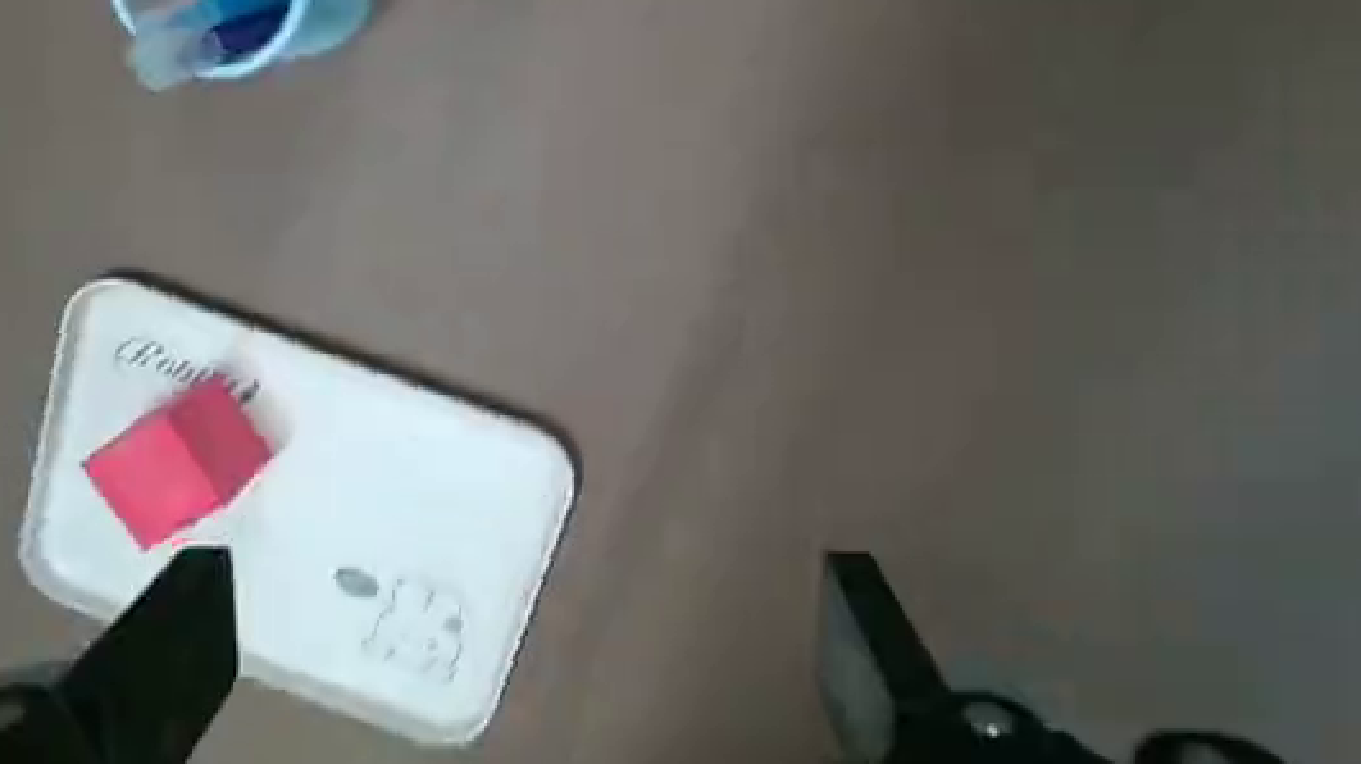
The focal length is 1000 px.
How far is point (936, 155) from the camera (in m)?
0.50
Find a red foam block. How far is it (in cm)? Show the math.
Position in the image: (178, 465)
Endpoints: (147, 414), (218, 508)
Size in the image = sqrt((218 - 147)**2 + (508 - 414)**2) = 118 px
Real size ~ 6.1 cm
Depth = focal length * real size / size in the image = 1000 * 6.1 / 118 = 51.7 cm
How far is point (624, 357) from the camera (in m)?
0.54
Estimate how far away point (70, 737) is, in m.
0.09
